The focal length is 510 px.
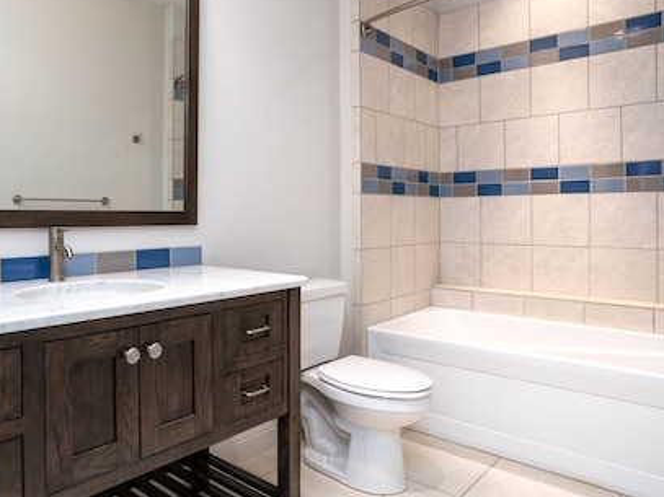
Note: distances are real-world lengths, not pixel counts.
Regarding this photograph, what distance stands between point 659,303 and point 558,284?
466 mm

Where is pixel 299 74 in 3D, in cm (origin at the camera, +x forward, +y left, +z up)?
(242, 16, 84)

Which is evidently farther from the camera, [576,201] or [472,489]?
[576,201]

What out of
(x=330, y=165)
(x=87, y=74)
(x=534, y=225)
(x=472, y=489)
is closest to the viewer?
(x=87, y=74)

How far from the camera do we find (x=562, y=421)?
2276 mm

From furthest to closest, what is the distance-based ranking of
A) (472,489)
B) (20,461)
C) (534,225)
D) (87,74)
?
(534,225)
(472,489)
(87,74)
(20,461)

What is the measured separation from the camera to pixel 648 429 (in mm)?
2111

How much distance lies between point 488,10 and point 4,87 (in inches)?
111

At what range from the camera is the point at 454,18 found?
10.9 ft

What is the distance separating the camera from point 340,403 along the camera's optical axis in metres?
2.06

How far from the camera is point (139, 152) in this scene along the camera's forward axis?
5.76ft

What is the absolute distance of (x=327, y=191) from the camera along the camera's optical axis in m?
2.62

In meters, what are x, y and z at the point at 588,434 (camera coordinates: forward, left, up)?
(2.23, -1.01, -0.74)

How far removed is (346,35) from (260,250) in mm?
1261

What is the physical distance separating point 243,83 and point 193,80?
30 centimetres

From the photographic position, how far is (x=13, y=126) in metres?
1.42

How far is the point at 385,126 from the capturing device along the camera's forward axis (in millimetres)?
2834

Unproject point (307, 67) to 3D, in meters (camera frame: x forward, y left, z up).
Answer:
(2.46, 0.13, 0.89)

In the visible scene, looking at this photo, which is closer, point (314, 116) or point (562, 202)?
point (314, 116)

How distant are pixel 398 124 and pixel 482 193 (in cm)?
74

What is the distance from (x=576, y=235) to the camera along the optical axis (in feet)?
9.89

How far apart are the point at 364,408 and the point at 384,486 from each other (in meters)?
0.34

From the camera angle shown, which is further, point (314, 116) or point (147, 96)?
point (314, 116)
